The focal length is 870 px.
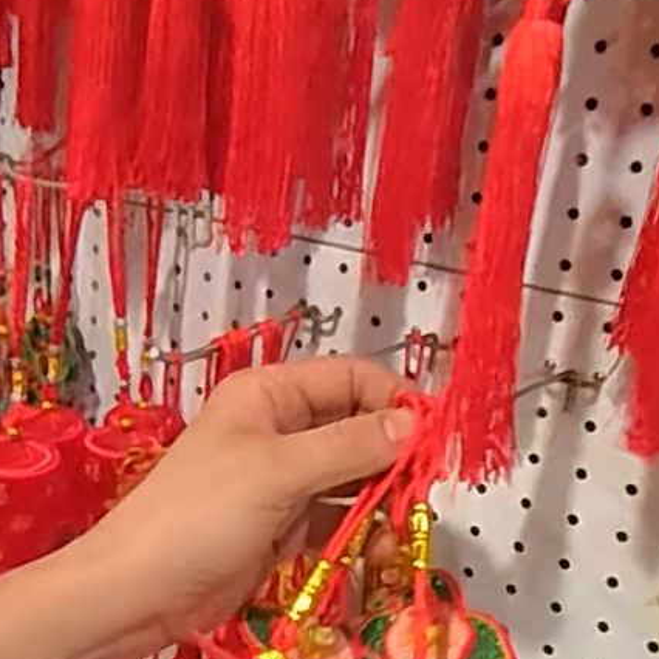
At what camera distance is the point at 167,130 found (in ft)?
1.195

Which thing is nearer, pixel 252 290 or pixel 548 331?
pixel 548 331

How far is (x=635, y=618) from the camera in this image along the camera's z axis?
418 millimetres

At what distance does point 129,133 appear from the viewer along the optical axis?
1.191 ft

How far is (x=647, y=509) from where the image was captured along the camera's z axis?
40.7 cm

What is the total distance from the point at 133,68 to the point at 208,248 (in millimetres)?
182

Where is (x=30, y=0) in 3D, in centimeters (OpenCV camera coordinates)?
(-15.2, -16.7, 44.8)

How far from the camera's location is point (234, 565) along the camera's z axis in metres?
0.277

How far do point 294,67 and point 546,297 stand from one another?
6.99 inches

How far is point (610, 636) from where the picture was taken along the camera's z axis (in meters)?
0.427

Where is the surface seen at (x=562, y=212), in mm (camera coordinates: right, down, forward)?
(109, -55, 405)

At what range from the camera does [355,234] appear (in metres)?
0.476

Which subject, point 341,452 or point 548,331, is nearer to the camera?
point 341,452

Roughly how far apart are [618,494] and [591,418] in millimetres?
39

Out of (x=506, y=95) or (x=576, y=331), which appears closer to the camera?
(x=506, y=95)

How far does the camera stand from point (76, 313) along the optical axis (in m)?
0.595

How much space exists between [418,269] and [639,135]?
12.8 cm

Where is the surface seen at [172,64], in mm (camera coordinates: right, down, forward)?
(-64, -109, 360)

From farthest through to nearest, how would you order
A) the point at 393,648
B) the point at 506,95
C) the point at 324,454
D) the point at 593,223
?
the point at 593,223 → the point at 393,648 → the point at 324,454 → the point at 506,95

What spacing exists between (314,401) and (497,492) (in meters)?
0.178

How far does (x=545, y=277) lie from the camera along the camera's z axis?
0.417 meters

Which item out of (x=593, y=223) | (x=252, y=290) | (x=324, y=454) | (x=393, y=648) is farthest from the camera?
(x=252, y=290)

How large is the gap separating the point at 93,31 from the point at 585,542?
32.6cm
